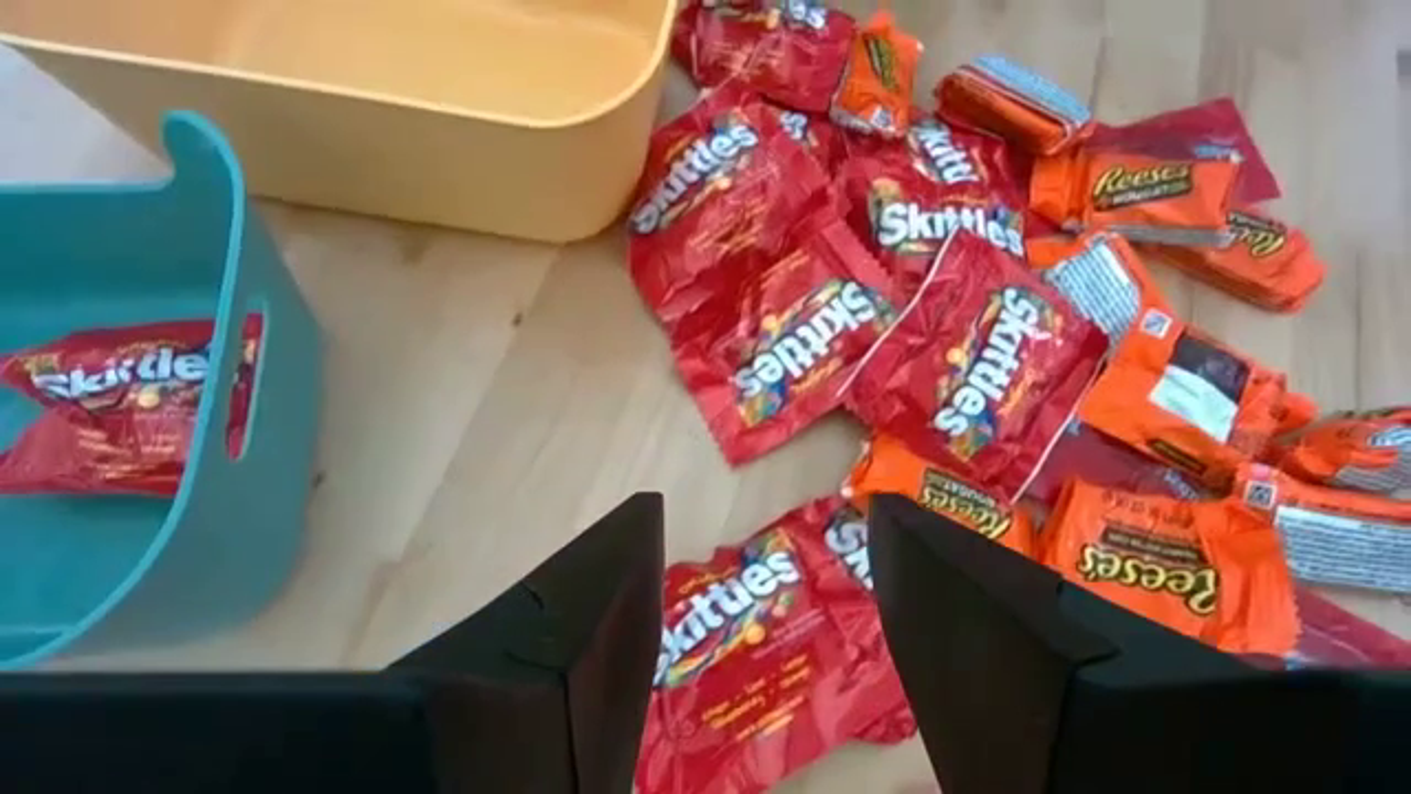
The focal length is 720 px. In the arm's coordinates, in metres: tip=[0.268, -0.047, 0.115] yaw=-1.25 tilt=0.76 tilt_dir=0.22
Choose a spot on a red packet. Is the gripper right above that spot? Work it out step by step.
Red packet: at (750, 629)
Where the gripper would land: (714, 617)
Offset right in the picture ≈ 0.010 m
Offset up in the picture ≈ -0.003 m
Picture right, in the arm's axes = (cos(yaw), sin(yaw)) = (cos(-1.25), sin(-1.25)) = (0.315, -0.949)
Picture up, in the arm's axes = (-sin(yaw), cos(yaw)) = (0.949, 0.315)
Move = offset right * picture right + offset up * picture up = 0.010 * (0.315, -0.949) + (-0.003) * (0.949, 0.315) = (0.000, -0.010) m
New position = tip + move = (0.268, -0.047) + (0.000, -0.010) = (0.268, -0.057) m
Distance to move = sqrt(0.000^2 + (-0.010)^2) = 0.010 m
Lined up (within 0.02 m)? 0.010 < 0.02, so yes
